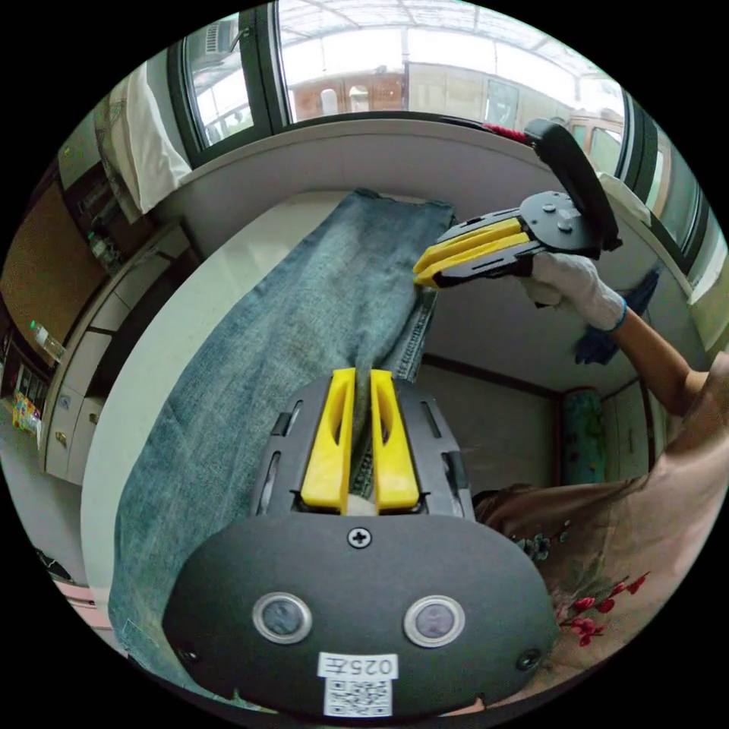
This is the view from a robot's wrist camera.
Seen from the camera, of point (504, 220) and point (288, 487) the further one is point (504, 220).
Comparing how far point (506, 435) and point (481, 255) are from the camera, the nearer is point (481, 255).
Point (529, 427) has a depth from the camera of 96.4 cm.
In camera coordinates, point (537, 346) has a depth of 73.9 cm.
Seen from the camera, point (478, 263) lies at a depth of 14.1 cm.
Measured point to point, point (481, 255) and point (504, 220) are 5.3 cm apart.
